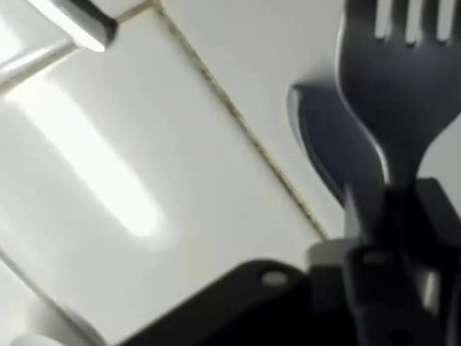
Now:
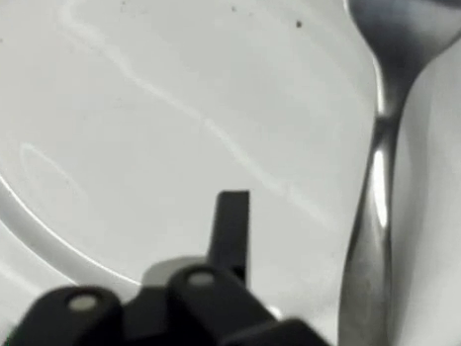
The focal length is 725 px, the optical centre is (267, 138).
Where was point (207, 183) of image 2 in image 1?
out of view
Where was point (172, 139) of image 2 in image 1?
out of view
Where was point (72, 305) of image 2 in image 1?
on the gripper
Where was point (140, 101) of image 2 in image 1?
out of view
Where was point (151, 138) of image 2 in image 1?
out of view
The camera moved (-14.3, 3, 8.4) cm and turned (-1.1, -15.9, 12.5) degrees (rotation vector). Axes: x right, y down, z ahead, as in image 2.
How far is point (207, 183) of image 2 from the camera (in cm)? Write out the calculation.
Match in image 1: out of view, so can't triangulate
Depth by eye ≈ 22.3 cm
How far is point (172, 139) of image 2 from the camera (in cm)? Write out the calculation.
Match in image 1: out of view, so can't triangulate
Depth by eye ≈ 21.6 cm
